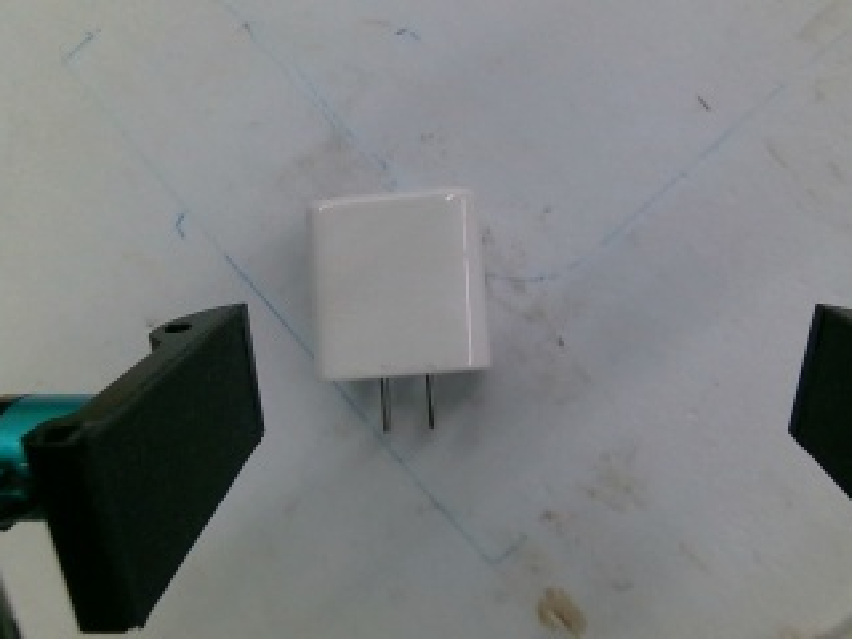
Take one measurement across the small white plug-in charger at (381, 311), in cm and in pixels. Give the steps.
True size ≈ 4.4 cm
Endpoints: (315, 315), (485, 305)
Apparent size = √((485 − 315)² + (315 − 305)²) = 170 px
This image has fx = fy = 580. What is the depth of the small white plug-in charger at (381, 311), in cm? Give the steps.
Depth = focal length × true size ÷ apparent size = 580 × 4.4 ÷ 170 = 15.0 cm
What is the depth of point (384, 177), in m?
0.181
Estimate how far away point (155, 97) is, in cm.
18.5
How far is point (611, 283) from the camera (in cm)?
17.6
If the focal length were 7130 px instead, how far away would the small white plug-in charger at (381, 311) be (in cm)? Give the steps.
Depth = focal length × true size ÷ apparent size = 7130 × 4.4 ÷ 170 = 184.5 cm
